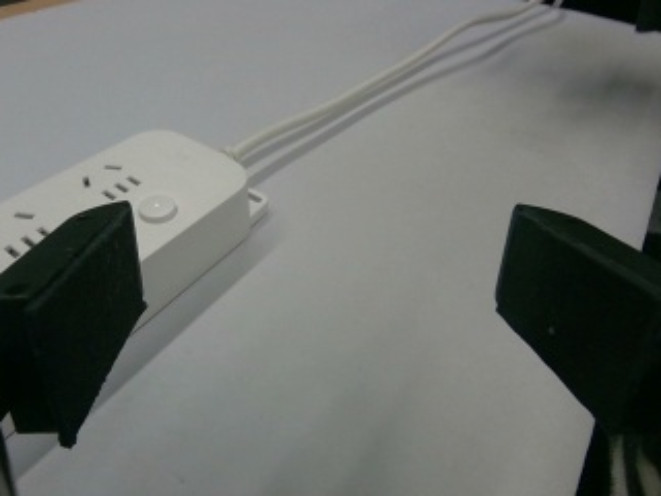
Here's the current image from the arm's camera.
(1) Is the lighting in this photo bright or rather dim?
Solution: Rather dim
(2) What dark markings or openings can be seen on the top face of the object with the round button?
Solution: Narrow socket slots
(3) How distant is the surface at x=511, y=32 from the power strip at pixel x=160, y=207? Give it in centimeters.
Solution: 42.9
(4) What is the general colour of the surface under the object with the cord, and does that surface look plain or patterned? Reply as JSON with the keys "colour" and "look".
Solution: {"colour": "pale grey-white", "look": "plain"}
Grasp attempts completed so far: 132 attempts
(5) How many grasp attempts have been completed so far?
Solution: 132 attempts
